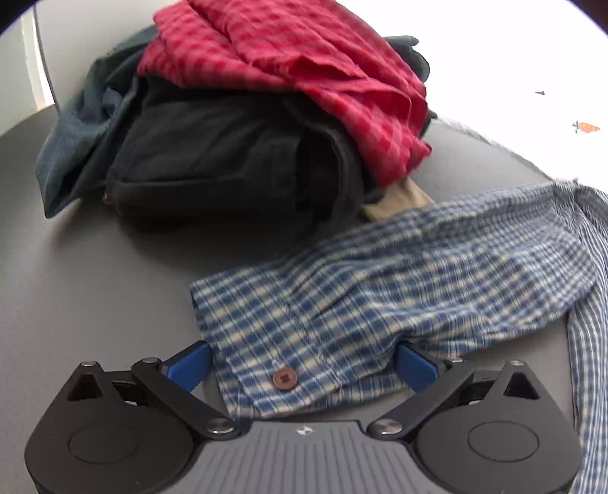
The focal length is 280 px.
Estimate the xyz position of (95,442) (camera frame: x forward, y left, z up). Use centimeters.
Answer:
(4.5, 5.0, -4.0)

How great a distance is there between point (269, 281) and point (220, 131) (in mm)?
101

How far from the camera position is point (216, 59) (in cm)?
14.4

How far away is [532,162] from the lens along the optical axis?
408 mm

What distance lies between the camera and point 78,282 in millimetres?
181

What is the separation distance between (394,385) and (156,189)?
0.191 meters

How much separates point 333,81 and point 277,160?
6.8 cm

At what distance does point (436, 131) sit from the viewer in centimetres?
40.9

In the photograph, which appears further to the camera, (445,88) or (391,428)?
(445,88)

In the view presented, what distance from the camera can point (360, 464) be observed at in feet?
0.161

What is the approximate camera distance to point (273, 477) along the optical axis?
46 mm

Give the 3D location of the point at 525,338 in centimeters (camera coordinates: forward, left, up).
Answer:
(17.6, -18.0, -5.1)

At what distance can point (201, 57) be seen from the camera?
0.143 meters

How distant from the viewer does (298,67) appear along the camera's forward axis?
0.142 meters

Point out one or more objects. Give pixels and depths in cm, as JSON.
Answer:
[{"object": "worktop", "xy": [95, 296], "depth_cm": 17.4}]

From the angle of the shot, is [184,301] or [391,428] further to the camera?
[184,301]

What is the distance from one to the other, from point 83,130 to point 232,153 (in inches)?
7.96
